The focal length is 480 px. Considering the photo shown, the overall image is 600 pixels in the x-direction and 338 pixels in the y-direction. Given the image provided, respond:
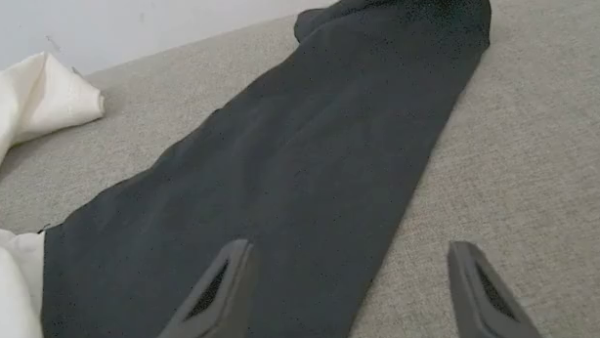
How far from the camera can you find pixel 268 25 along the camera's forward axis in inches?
15.95

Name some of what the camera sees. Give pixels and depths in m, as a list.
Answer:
- black sleeve (319, 136): 0.231 m

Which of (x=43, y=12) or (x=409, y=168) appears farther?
(x=43, y=12)

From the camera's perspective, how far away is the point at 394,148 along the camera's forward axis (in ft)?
0.700

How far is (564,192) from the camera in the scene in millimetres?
178

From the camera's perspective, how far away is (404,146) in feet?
0.703

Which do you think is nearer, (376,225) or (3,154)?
(376,225)

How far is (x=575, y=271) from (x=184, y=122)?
21.6 centimetres

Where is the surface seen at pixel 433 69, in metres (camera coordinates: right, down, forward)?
(0.070, -0.053, 0.253)

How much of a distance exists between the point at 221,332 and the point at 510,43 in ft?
0.832

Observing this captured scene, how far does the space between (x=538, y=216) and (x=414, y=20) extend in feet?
0.464

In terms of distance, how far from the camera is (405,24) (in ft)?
0.880

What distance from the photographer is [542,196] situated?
17.8 cm

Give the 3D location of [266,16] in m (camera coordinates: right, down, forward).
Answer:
(-0.039, -0.178, 0.580)

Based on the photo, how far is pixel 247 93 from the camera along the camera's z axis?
0.273 meters

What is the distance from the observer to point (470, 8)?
0.259m

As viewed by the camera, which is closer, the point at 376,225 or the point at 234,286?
the point at 234,286

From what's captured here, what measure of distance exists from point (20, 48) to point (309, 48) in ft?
1.485
